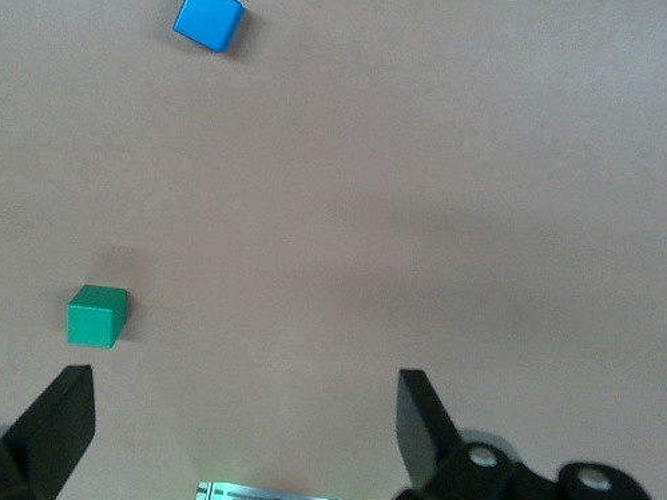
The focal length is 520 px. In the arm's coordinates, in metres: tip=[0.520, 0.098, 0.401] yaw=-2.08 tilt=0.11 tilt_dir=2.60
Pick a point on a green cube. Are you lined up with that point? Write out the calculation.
Green cube: pixel (96, 317)
Going straight down, the gripper lands at: (272, 162)
Offset right in the picture ≈ -0.192 m
Offset up in the picture ≈ -0.159 m
Picture right, in the arm's axes = (cos(yaw), sin(yaw)) = (cos(-2.08), sin(-2.08)) = (-0.487, -0.873)
Picture up, in the arm's axes = (-sin(yaw), cos(yaw)) = (0.873, -0.487)
Move = offset right × picture right + offset up × picture up = -0.192 × (-0.487, -0.873) + (-0.159) × (0.873, -0.487) = (-0.045, 0.245) m
New position = tip + move = (0.520, 0.098) + (-0.045, 0.245) = (0.475, 0.343) m
Distance to move = √((-0.045)² + 0.245²) = 0.249 m
Lined up (within 0.02 m)? 0.249 ≥ 0.02, so no
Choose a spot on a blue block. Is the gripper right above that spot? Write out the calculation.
Blue block: pixel (209, 16)
Going straight down, the gripper lands at: (272, 162)
Offset right in the picture ≈ -0.055 m
Offset up in the picture ≈ 0.147 m
Picture right, in the arm's axes = (cos(yaw), sin(yaw)) = (cos(-2.08), sin(-2.08)) = (-0.487, -0.873)
Picture up, in the arm's axes = (-sin(yaw), cos(yaw)) = (0.873, -0.487)
Move = offset right × picture right + offset up × picture up = -0.055 × (-0.487, -0.873) + 0.147 × (0.873, -0.487) = (0.155, -0.024) m
New position = tip + move = (0.520, 0.098) + (0.155, -0.024) = (0.675, 0.074) m
Distance to move = √(0.155² + (-0.024)²) = 0.157 m
Lined up (within 0.02 m)? 0.157 ≥ 0.02, so no
